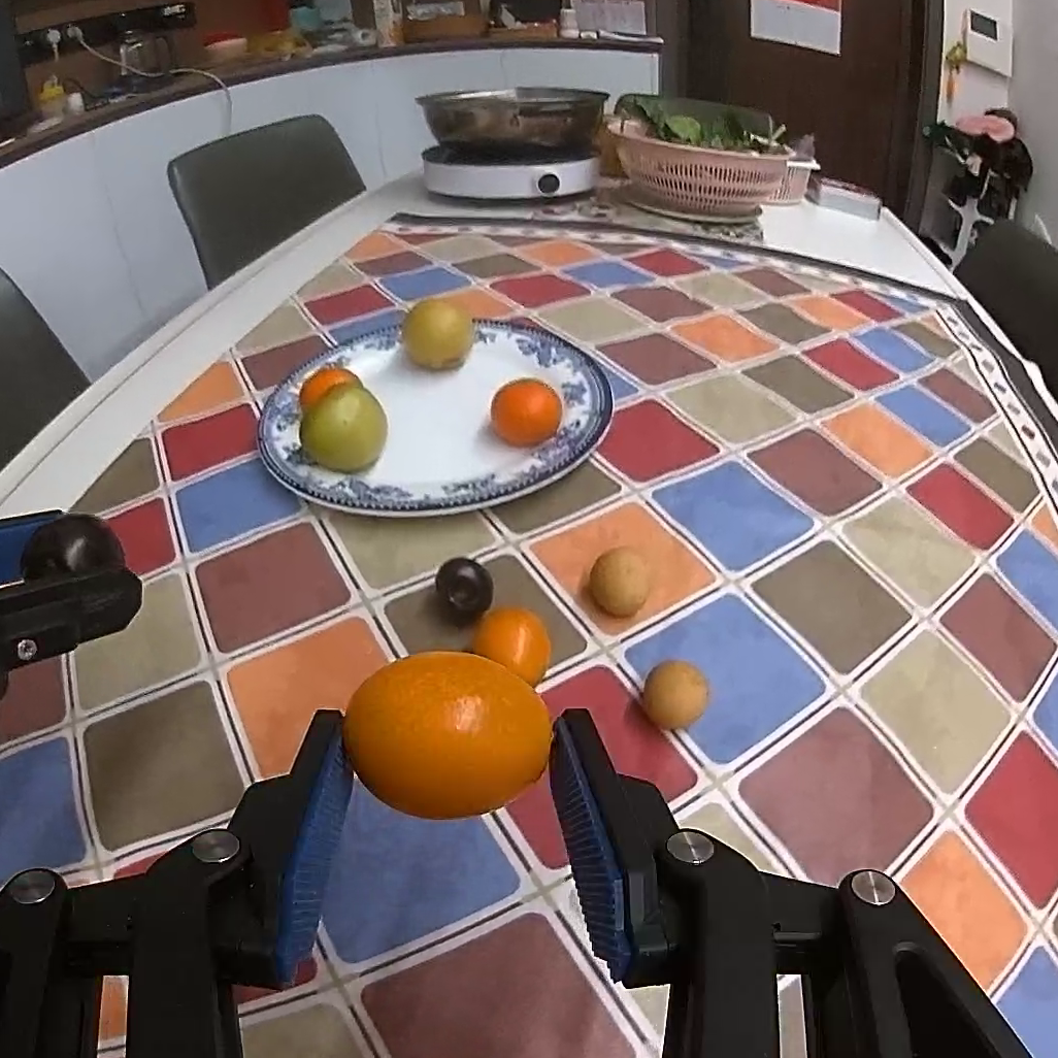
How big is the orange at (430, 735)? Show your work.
Actual size ≈ 3.6 cm
Edge pixels: (343, 735), (552, 735)
Size in pixels = 552 − 343 = 209 px
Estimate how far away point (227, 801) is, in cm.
22.1
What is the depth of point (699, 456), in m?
0.34
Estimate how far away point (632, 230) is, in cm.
63.3
